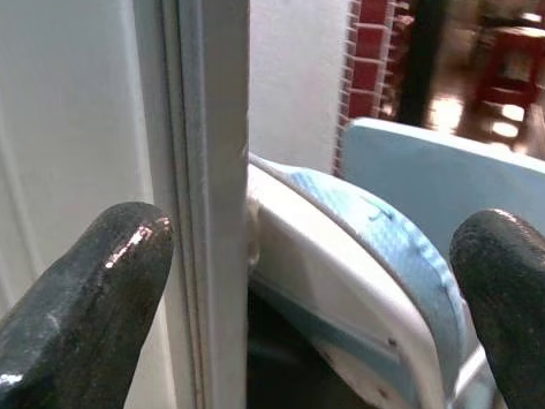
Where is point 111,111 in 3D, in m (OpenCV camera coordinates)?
(-0.068, -0.039, 0.200)

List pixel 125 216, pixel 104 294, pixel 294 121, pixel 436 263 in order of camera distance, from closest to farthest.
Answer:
pixel 104 294
pixel 125 216
pixel 436 263
pixel 294 121

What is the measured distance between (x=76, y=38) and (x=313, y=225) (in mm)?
187

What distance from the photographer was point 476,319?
0.304 ft

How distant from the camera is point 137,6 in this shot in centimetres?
18.0

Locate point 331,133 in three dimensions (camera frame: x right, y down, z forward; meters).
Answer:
(0.108, -0.131, 0.868)

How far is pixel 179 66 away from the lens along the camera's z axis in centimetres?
19.4

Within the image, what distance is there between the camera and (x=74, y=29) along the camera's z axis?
182 mm

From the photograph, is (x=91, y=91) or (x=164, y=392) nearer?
(x=91, y=91)

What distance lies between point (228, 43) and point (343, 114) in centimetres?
67.7

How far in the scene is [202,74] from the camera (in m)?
0.193

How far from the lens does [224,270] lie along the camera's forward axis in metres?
0.239

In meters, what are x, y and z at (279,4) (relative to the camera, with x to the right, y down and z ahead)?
(0.012, -0.342, 0.808)

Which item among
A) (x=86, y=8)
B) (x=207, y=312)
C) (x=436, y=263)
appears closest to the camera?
(x=86, y=8)

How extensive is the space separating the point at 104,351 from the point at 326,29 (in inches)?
31.47

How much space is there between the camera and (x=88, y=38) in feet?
0.601

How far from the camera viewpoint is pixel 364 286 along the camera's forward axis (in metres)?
0.294

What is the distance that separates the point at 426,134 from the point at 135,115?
543 mm

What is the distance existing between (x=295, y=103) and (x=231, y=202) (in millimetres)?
682

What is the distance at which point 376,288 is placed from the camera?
0.977ft

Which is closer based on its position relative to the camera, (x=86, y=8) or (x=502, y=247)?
(x=502, y=247)

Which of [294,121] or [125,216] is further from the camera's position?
[294,121]
